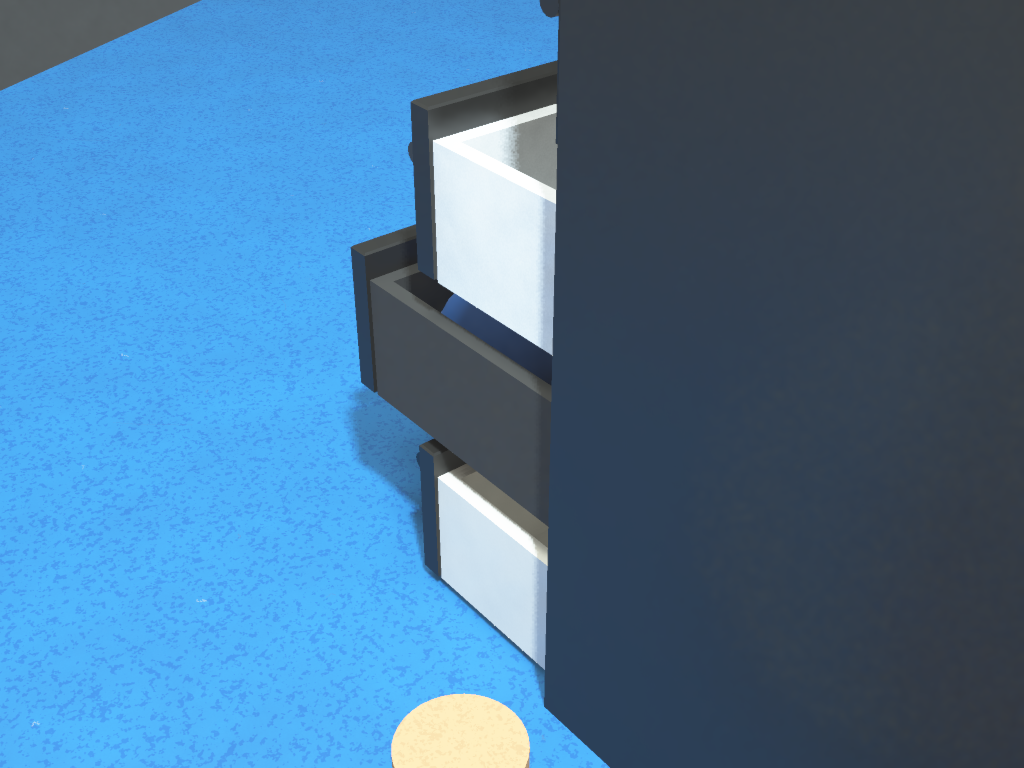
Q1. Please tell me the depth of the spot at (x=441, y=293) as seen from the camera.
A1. 613 millimetres.

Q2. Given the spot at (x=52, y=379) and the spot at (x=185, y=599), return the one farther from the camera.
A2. The spot at (x=52, y=379).

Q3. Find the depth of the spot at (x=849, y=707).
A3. 408 millimetres.

